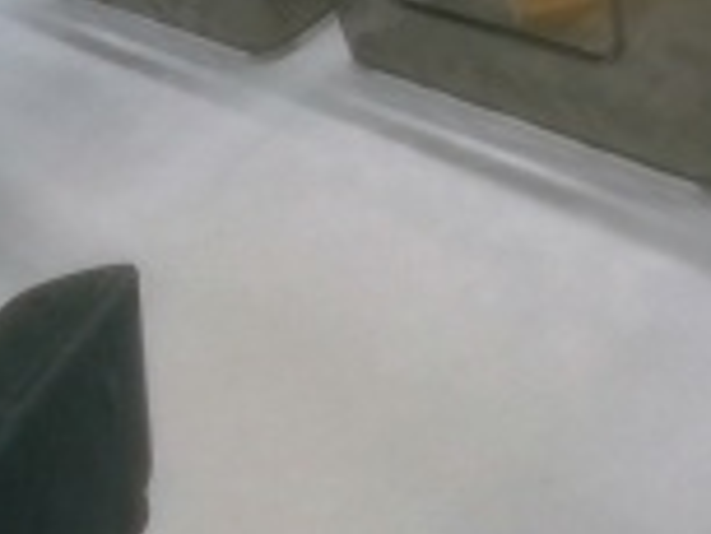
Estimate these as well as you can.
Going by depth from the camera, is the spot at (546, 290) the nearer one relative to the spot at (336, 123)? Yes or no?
Yes
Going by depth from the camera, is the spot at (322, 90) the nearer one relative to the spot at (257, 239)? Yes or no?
No
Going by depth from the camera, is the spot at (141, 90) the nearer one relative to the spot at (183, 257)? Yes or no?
No
